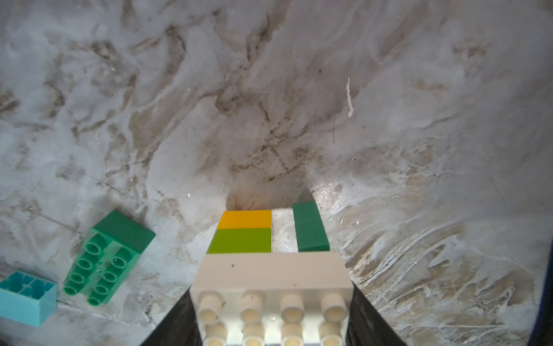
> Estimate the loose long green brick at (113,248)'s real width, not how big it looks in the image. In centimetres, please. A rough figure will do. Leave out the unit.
3
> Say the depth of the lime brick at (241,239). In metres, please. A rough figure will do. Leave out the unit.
0.10
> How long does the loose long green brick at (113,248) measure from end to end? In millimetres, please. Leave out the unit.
62
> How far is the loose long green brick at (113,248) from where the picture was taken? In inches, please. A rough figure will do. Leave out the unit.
5
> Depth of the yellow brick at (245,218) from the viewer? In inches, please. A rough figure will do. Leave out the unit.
5
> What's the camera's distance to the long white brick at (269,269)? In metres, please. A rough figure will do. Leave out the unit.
0.08
